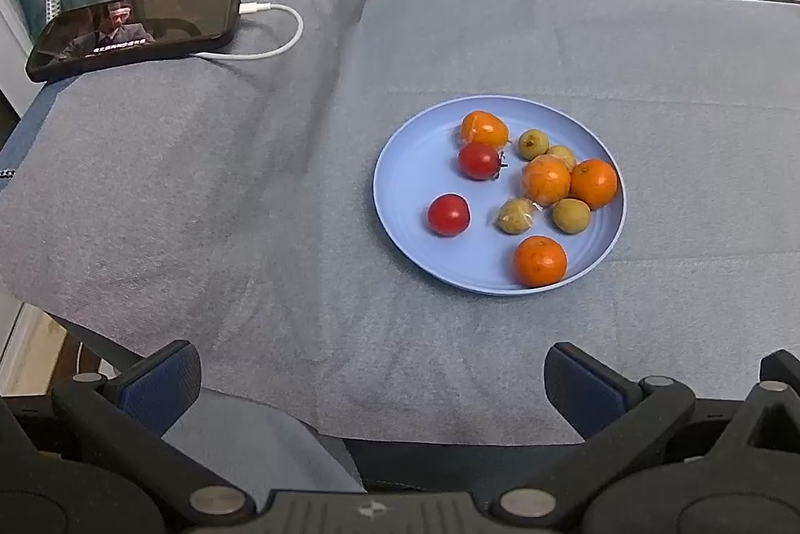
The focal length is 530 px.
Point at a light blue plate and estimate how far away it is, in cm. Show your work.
Pixel: (417, 168)
Endpoints: (374, 195), (624, 195)
Size in the image = 624 − 374 = 250 px
Real size ≈ 19.2 cm
Distance = focal length × real size / size in the image = 530 × 19.2 / 250 = 40.7 cm
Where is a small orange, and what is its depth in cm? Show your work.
Pixel: (539, 258)
Endpoints: (539, 236), (539, 286)
Size in the image = 286 − 236 = 50 px
Real size ≈ 3.4 cm
Distance = focal length × real size / size in the image = 530 × 3.4 / 50 = 36.0 cm
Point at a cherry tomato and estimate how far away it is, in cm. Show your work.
Pixel: (480, 161)
Endpoints: (458, 160), (501, 160)
Size in the image = 501 − 458 = 43 px
Real size ≈ 3.4 cm
Distance = focal length × real size / size in the image = 530 × 3.4 / 43 = 41.9 cm
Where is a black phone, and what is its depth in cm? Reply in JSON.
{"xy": [183, 20], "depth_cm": 32.5}
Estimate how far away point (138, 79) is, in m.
0.304
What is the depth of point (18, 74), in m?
0.868
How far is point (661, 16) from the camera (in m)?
0.528
